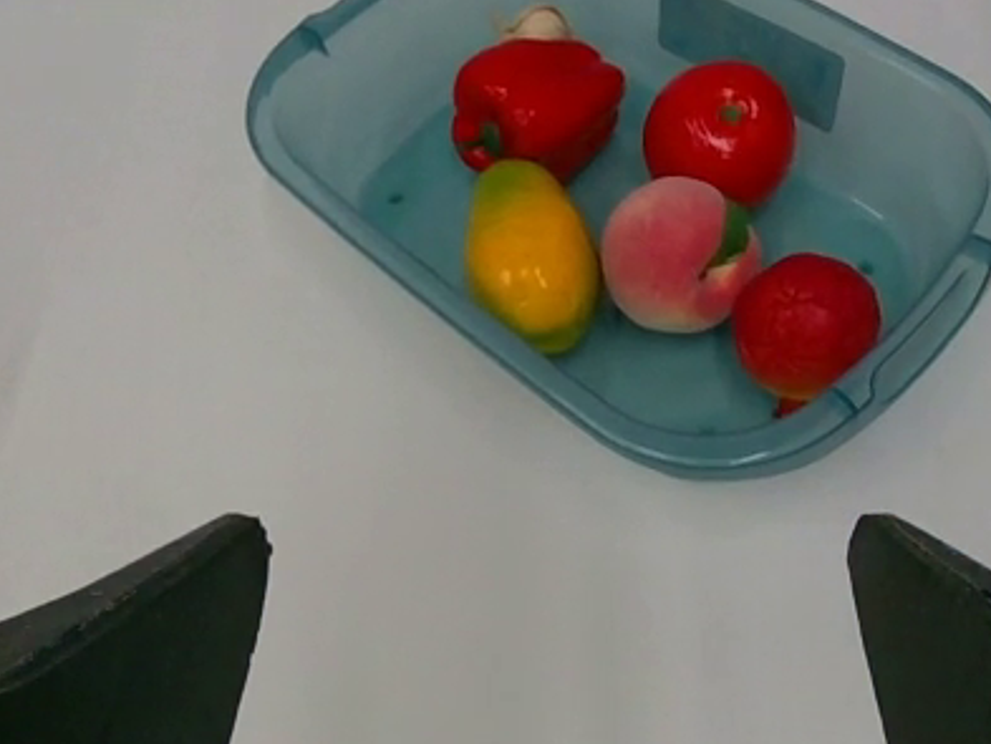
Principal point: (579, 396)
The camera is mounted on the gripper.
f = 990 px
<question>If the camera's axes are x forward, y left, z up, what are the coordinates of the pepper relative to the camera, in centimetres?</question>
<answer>(50.7, 2.1, 15.3)</answer>
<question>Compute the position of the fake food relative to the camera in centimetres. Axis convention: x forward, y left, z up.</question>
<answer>(44.4, -4.4, 6.3)</answer>
